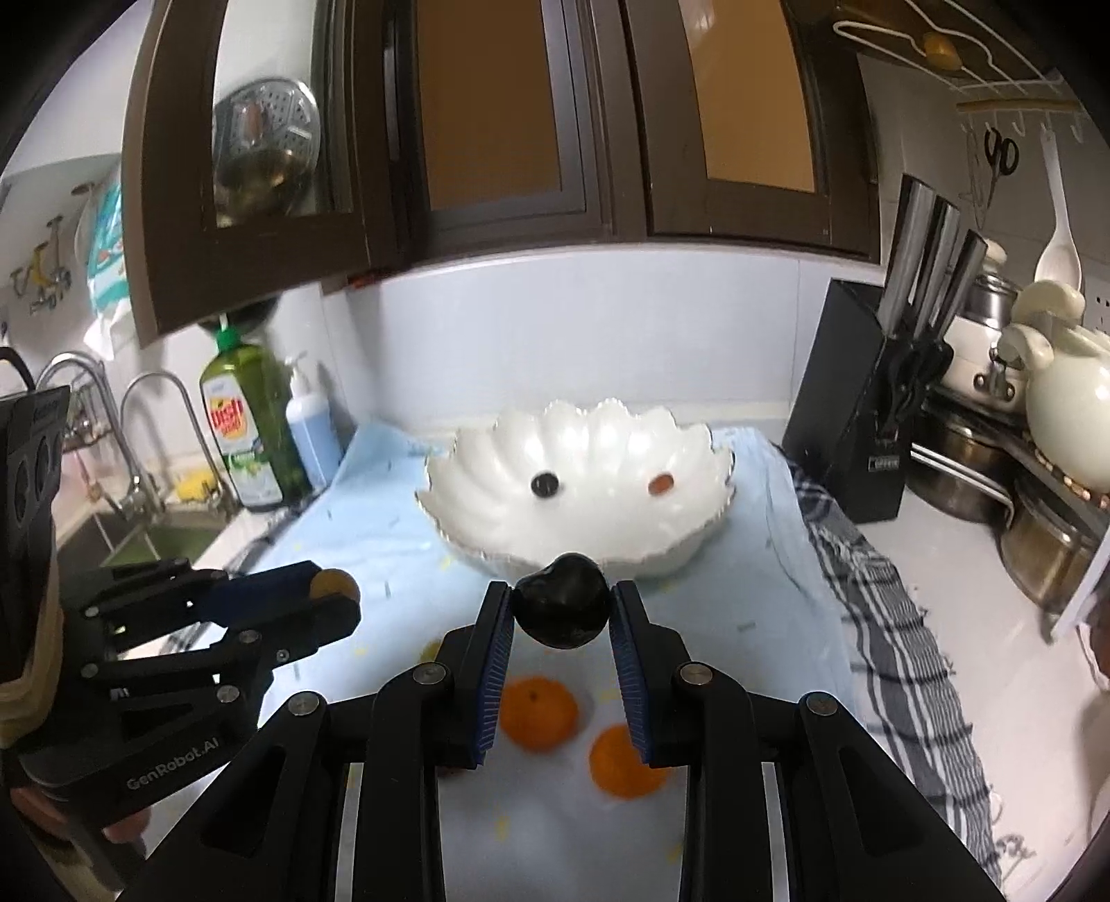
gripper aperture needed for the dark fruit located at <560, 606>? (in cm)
2.7 cm
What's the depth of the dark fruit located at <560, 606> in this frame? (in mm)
112 mm
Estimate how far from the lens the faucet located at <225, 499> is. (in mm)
487 mm
